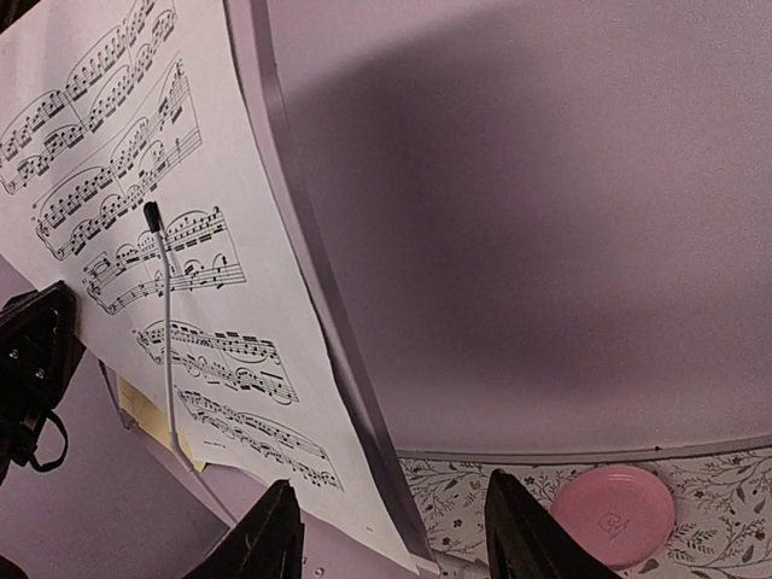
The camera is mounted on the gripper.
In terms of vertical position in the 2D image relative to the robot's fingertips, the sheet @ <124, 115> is further up.
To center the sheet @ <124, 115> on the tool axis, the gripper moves 108 mm to the left and 93 mm up.
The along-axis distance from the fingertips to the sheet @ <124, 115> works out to 89 mm.
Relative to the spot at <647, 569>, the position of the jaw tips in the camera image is higher.
